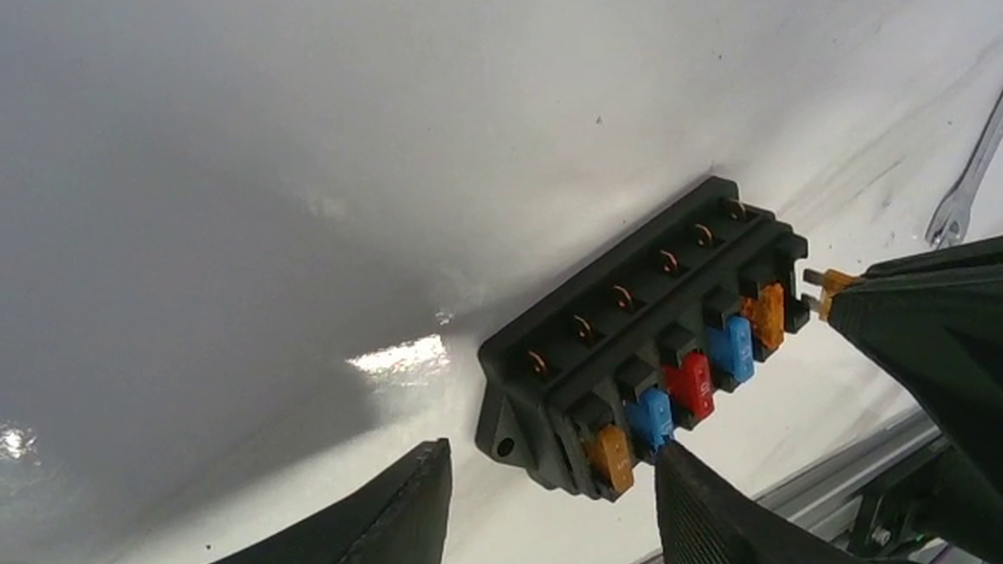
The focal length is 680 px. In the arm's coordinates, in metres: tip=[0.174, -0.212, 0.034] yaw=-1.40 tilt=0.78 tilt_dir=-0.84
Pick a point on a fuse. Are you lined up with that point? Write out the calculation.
Fuse: pixel (608, 452)
Spot straight below the gripper: (451, 394)
Offset right in the image ≈ 0.018 m
Offset up in the image ≈ -0.005 m
Image right, in the arm's axes = (cos(yaw), sin(yaw)) = (cos(-1.40), sin(-1.40)) = (0.170, -0.985)
Image up, in the arm's axes = (-sin(yaw), cos(yaw)) = (0.985, 0.170)
Move = offset right × image right + offset up × image up = 0.018 × (0.170, -0.985) + (-0.005) × (0.985, 0.170) = (-0.002, -0.019) m
Target = tip + move = (0.174, -0.212) + (-0.002, -0.019) = (0.172, -0.231) m
Distance to move = √((-0.002)² + (-0.019)²) = 0.019 m
Lined up (within 0.02 m)? 0.019 < 0.02, so yes
